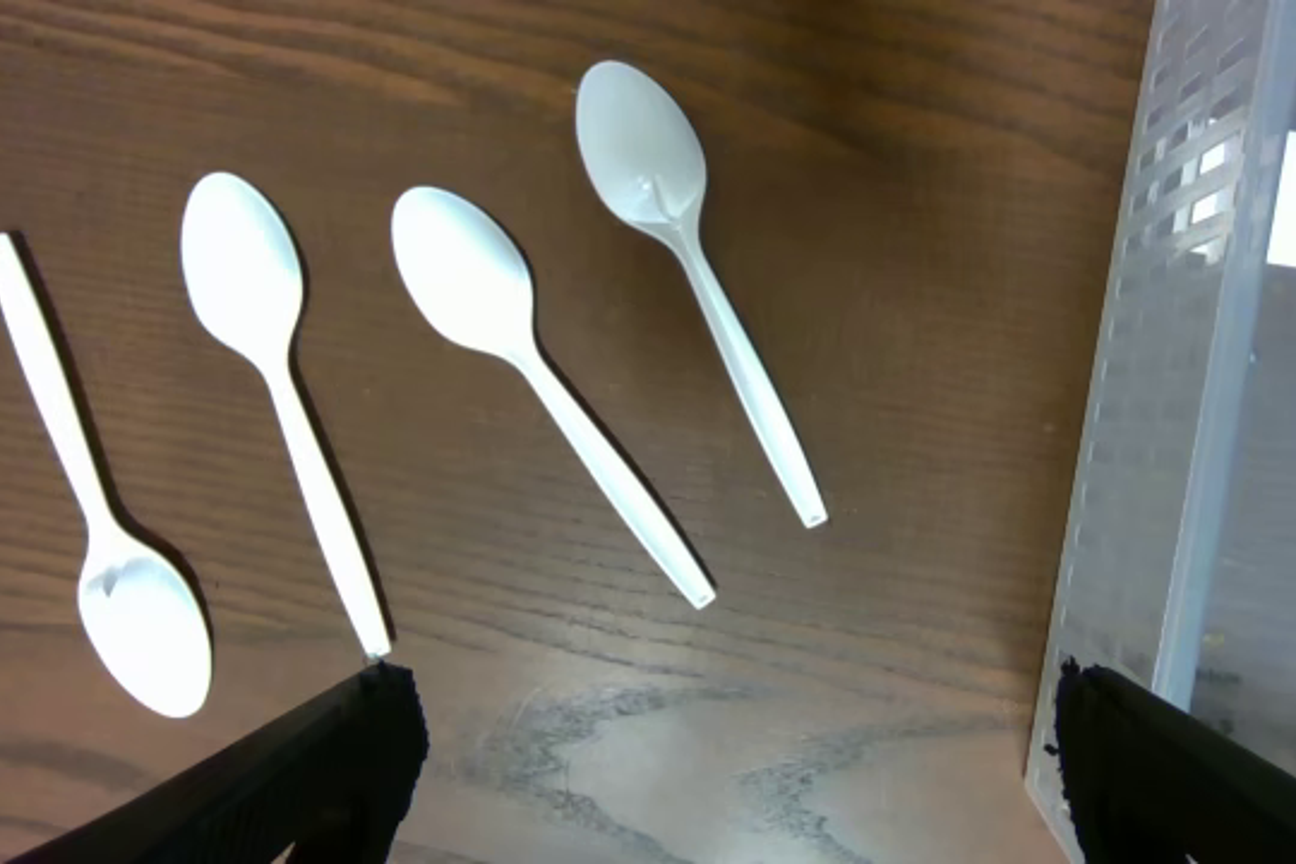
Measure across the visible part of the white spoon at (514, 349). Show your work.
Physical span ~ 15.0 cm
Edge pixels: (409, 190), (660, 568)
Span in the image = sqrt((660 - 409)**2 + (568 - 190)**2) = 454 px
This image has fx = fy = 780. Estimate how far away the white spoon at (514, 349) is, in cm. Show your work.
Distance from the camera = focal length * physical span / span in the image = 780 * 15.0 / 454 = 25.8 cm
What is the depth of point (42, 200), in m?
0.254
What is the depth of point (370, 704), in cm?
8.6
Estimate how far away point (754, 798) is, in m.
0.264
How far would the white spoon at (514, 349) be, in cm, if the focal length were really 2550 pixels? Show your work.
Distance from the camera = focal length * physical span / span in the image = 2550 * 15.0 / 454 = 84.3 cm
